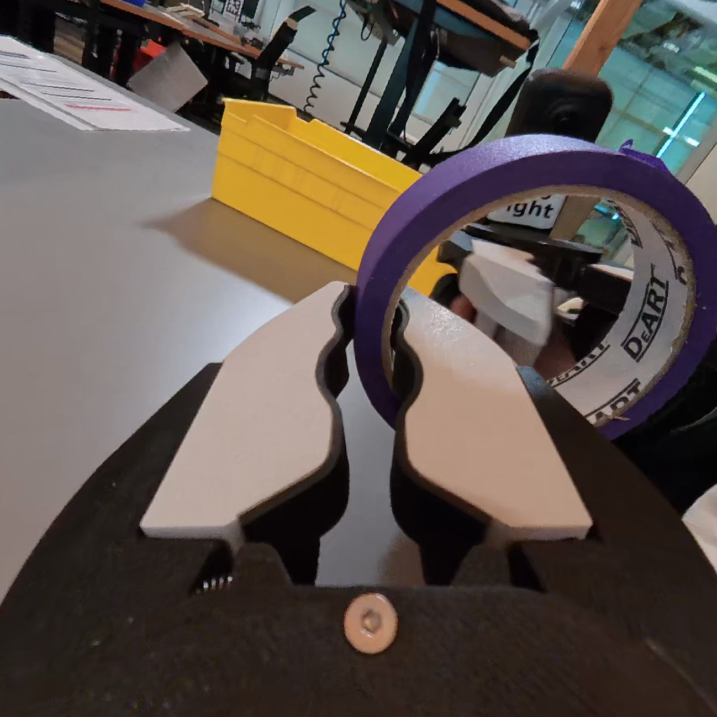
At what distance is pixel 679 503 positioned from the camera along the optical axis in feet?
1.095

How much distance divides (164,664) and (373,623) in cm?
2.3

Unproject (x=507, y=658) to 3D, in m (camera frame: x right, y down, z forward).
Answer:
(0.016, 0.031, 0.050)

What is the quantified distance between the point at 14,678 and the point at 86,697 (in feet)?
0.040

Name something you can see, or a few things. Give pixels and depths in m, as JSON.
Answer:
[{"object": "purple tape roll", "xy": [539, 284], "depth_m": 0.135}, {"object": "grey table", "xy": [20, 249], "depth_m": 0.283}, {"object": "yellow bin", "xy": [307, 186], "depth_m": 0.448}]

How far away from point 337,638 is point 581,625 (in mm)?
27

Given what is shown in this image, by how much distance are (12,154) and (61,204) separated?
8.5 cm

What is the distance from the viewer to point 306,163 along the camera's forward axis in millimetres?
435

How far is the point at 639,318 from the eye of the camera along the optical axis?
0.135 m

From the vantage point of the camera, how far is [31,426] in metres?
0.196

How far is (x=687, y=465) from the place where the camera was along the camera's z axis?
338 millimetres

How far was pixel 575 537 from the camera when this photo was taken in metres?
0.064

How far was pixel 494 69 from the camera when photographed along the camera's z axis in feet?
6.206

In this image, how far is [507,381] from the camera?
0.089 metres

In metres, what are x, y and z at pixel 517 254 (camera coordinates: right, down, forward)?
(0.070, -0.046, 0.187)
